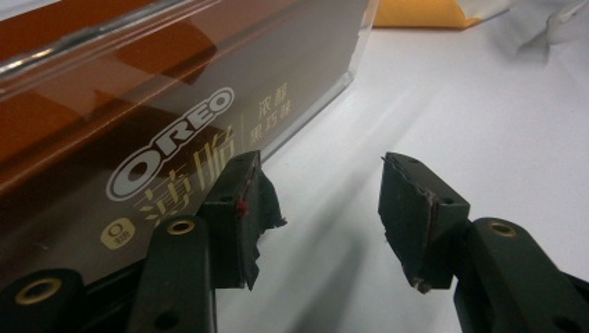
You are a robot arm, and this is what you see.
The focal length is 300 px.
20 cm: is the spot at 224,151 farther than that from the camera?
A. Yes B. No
B
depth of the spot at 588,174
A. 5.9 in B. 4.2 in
A
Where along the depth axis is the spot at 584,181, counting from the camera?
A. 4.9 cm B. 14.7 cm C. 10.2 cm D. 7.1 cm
B
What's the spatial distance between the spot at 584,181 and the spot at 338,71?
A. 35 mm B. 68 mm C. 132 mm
C
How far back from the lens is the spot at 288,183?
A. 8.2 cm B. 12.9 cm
B
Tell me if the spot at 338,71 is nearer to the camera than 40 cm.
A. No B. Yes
B
